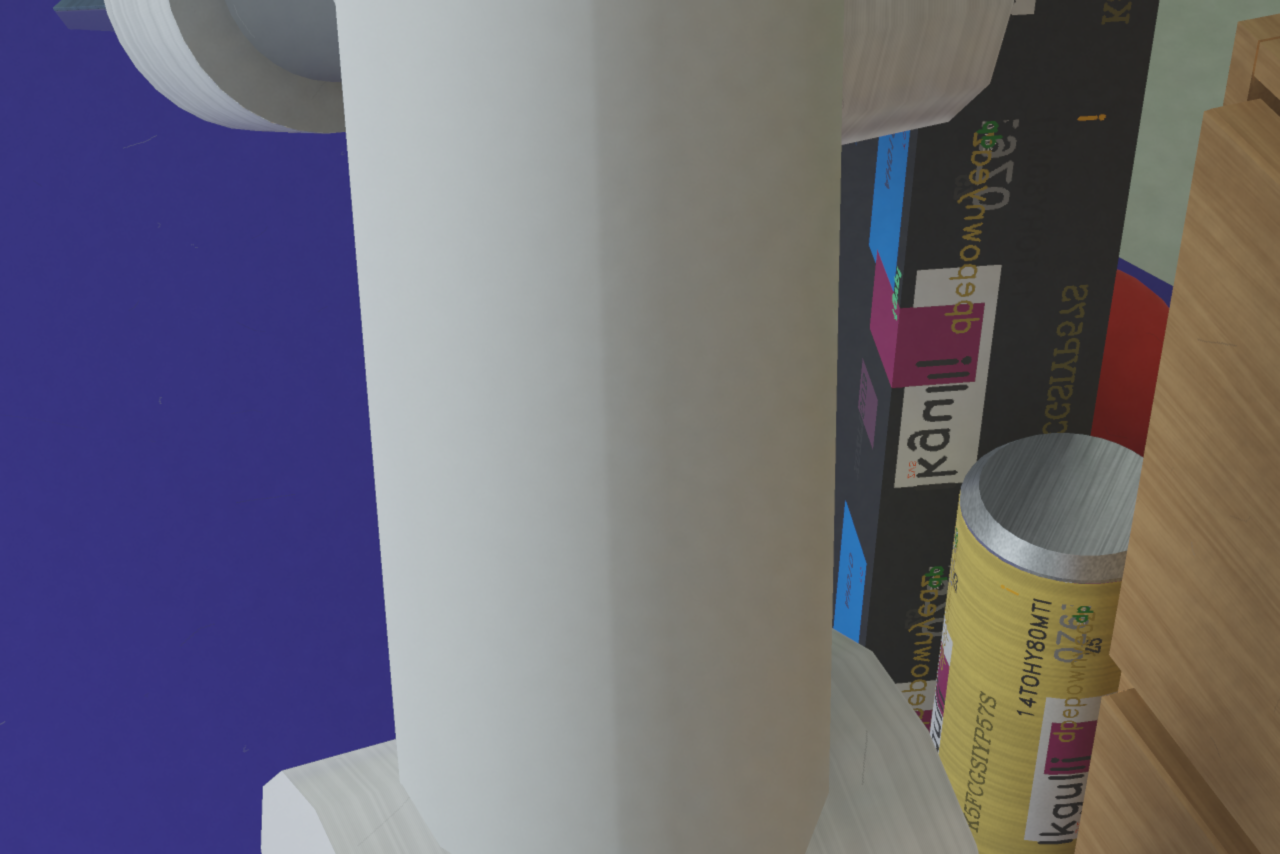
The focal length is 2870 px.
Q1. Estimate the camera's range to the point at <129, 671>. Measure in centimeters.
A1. 81.0cm.

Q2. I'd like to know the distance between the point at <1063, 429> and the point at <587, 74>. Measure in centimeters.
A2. 35.1cm.

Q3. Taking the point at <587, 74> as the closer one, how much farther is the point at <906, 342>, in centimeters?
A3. 30.4cm.

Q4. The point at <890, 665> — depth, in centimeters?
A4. 75.7cm.

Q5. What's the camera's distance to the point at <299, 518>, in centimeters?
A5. 86.4cm.

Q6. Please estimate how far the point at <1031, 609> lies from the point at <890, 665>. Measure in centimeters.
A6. 10.0cm.

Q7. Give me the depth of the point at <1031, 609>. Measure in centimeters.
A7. 66.3cm.

